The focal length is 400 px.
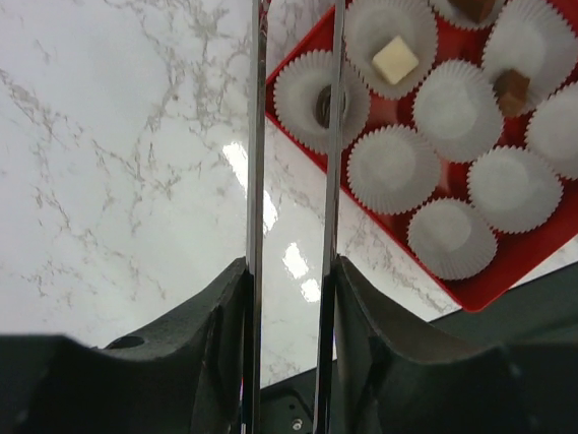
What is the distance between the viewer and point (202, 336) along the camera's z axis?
0.08m

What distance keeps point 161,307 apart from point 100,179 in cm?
13.9

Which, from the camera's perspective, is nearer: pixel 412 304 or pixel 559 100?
pixel 559 100

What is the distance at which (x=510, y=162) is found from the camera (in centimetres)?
32.0

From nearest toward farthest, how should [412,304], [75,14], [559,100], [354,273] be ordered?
[354,273] < [559,100] < [75,14] < [412,304]

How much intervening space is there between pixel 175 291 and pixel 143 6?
10.12 inches

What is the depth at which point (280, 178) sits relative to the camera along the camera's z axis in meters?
0.36

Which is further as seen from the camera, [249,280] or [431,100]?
[431,100]

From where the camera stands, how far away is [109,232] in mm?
384

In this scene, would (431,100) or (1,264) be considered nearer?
(431,100)

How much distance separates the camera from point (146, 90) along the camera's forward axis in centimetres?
34.5

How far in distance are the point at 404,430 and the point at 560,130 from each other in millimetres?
338

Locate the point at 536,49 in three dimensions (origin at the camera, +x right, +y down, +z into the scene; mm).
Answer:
(187, -127, 295)

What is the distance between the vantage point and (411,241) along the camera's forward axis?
1.117 feet

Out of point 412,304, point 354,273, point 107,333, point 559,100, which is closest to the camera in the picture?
point 354,273

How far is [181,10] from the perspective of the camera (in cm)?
32.5

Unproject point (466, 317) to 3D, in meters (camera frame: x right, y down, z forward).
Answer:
(0.176, 0.099, 0.390)

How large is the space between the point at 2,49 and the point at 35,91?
0.04 metres

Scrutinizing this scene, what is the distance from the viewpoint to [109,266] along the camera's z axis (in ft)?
1.29

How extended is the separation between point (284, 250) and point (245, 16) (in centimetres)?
20.6

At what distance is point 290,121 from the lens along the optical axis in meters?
0.32

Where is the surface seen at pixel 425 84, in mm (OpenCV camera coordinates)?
(105, -102, 305)

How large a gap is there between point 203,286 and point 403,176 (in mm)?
217
